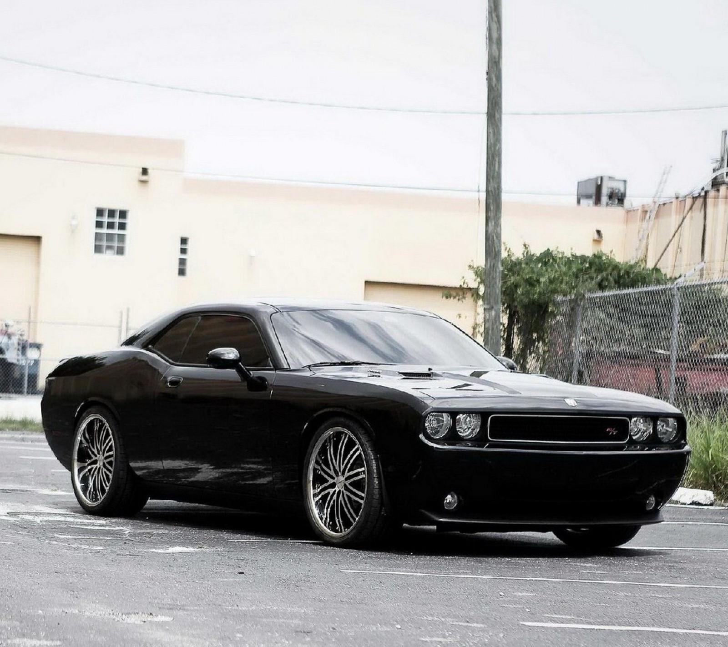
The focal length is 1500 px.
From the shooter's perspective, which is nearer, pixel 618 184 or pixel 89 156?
pixel 89 156

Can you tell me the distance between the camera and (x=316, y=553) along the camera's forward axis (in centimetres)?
755

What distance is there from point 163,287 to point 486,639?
36.3m

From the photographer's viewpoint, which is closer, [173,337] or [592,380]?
[173,337]

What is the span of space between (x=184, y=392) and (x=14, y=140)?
32.5 metres

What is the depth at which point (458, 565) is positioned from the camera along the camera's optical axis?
7.25 meters

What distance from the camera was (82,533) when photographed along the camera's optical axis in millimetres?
8234

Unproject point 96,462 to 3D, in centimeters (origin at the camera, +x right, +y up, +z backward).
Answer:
(-171, -89, -960)

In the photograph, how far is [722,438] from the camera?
41.7ft

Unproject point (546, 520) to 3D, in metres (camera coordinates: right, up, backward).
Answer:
(0.93, -1.01, -7.68)

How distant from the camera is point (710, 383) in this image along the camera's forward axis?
46.6 feet

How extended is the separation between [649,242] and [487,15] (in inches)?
1094

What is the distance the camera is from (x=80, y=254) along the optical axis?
131ft

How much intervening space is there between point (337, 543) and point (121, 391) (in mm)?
2279

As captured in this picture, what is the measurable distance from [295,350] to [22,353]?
1065 inches

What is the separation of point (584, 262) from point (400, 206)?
18.5 metres

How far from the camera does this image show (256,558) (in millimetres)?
7270

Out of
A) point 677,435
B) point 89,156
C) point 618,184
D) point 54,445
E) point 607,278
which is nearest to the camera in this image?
point 677,435

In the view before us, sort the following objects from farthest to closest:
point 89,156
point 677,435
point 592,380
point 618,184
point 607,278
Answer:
point 618,184 > point 89,156 > point 607,278 > point 592,380 > point 677,435

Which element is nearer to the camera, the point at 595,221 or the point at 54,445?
the point at 54,445

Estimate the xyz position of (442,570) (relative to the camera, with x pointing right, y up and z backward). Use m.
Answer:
(0.36, -1.15, -7.00)

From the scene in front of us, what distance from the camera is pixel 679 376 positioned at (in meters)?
14.9

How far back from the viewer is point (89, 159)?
4038 cm
